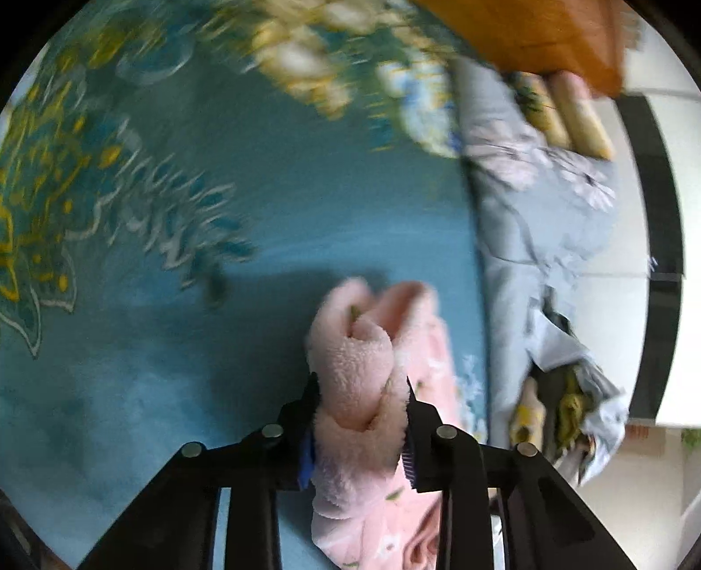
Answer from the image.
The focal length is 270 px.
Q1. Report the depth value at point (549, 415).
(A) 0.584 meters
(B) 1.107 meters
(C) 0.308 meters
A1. (C)

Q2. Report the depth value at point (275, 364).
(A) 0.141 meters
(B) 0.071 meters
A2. (A)

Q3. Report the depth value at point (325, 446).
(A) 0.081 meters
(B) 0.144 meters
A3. (A)

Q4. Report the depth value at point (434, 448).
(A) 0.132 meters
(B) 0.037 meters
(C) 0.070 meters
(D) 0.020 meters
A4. (C)

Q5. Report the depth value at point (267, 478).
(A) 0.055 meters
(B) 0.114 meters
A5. (A)

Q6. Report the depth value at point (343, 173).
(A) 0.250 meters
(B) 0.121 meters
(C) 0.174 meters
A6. (C)

